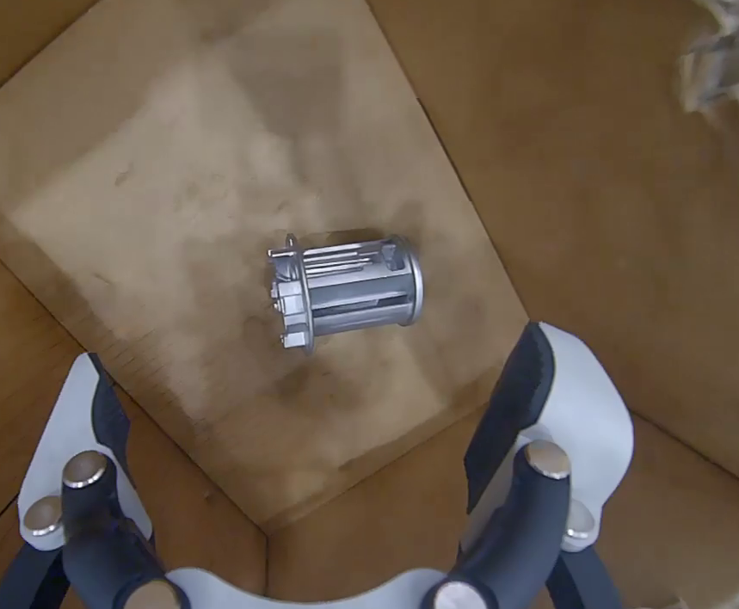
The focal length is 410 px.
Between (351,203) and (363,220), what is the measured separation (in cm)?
1.1

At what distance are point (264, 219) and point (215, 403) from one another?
111 millimetres

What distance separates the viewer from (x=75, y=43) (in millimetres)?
175

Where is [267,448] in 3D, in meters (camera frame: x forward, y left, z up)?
(0.249, 0.065, -0.092)

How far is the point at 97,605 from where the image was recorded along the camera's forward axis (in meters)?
0.058

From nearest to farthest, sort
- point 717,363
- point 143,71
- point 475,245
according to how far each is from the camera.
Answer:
point 717,363 < point 143,71 < point 475,245

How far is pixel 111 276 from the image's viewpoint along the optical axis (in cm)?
20.4

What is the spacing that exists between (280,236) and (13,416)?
0.142 m

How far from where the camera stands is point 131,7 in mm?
176

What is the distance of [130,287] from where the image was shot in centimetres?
20.8

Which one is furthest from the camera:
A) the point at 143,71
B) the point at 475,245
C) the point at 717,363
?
the point at 475,245

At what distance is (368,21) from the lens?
20.2cm

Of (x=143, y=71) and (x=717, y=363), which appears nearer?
(x=717, y=363)

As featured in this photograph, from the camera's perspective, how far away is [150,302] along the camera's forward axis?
8.35 inches

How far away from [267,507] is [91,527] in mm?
219

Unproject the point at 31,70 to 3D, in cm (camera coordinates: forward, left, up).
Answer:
(17.3, 15.8, 10.9)

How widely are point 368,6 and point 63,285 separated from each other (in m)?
0.208

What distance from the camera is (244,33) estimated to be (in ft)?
0.626

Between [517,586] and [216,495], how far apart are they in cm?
22.5

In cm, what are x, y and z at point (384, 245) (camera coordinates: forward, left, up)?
(19.9, -0.5, 2.5)

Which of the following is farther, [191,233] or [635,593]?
[191,233]

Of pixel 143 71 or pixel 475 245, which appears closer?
pixel 143 71

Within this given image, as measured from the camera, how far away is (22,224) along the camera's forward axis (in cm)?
18.8
